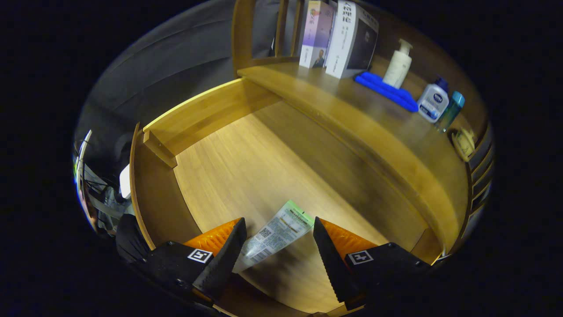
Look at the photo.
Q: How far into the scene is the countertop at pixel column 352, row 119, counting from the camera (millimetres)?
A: 138 mm
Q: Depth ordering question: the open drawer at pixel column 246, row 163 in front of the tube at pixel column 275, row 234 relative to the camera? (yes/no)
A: no
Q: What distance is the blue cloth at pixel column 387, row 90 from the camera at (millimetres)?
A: 181 mm
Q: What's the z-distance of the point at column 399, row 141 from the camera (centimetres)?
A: 12.6 cm
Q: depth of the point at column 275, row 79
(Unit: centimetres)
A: 18.5 cm
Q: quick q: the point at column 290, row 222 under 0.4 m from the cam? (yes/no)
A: yes
